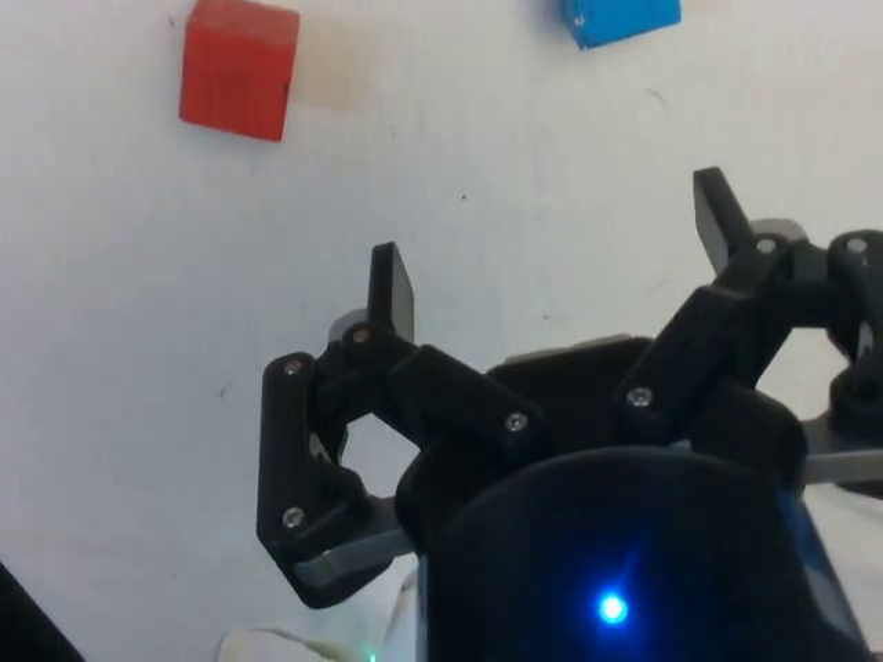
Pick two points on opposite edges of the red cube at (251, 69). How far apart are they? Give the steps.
True size ≈ 4.8 cm
Opposite edges: (184, 58), (291, 76)
Size in the image = √((291 − 184)² + (76 − 58)²) = 109 px
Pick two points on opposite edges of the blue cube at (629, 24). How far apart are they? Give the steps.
True size ≈ 4.8 cm
Opposite edges: (567, 24), (672, 24)
Size in the image = 672 − 567 = 105 px
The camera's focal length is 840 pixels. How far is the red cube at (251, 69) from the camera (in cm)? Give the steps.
Depth = focal length × true size ÷ size in the image = 840 × 4.8 ÷ 109 = 37.0 cm
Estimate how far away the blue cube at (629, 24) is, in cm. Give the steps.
Depth = focal length × true size ÷ size in the image = 840 × 4.8 ÷ 105 = 38.4 cm
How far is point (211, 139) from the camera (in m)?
0.463
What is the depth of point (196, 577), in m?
0.703
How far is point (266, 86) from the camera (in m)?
0.396
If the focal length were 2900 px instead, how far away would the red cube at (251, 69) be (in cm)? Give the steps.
Depth = focal length × true size ÷ size in the image = 2900 × 4.8 ÷ 109 = 127.7 cm
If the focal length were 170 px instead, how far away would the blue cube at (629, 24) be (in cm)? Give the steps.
Depth = focal length × true size ÷ size in the image = 170 × 4.8 ÷ 105 = 7.8 cm
